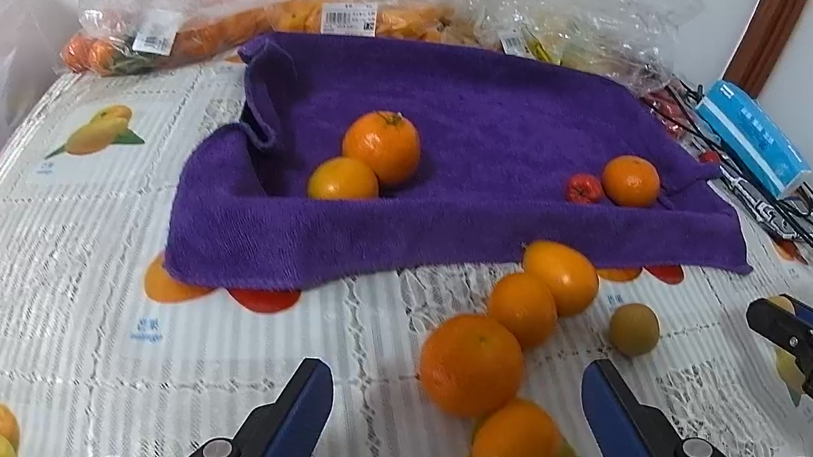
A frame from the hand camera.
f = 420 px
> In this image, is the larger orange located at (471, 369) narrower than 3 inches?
yes
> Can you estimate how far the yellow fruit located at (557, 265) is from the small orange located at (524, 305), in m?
0.034 meters
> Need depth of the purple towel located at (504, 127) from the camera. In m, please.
0.315 meters
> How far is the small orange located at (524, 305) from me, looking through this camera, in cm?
17.7 centimeters
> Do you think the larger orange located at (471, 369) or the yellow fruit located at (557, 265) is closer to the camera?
the larger orange
